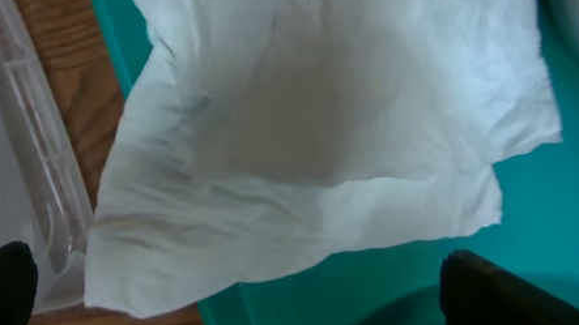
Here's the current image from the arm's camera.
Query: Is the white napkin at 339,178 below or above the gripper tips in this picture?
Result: Above.
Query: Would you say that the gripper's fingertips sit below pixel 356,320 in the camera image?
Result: No.
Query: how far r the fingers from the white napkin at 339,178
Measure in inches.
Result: Approximately 2.8 in.
